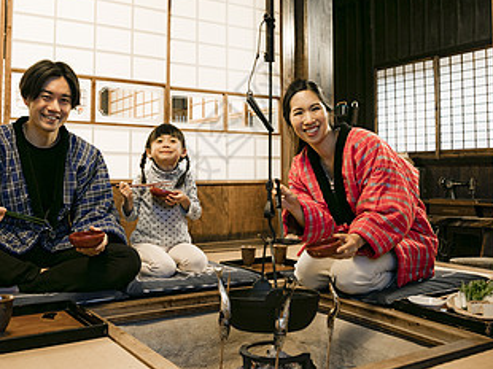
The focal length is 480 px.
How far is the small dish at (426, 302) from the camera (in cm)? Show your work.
Edge pixels: (406, 298), (445, 304)
True span ≈ 17.8 cm
Span in the image = √((445 - 406)² + (304 - 298)²) = 39 px
Distance from the camera = focal length × true span / span in the image = 480 × 17.8 / 39 = 219.1 cm
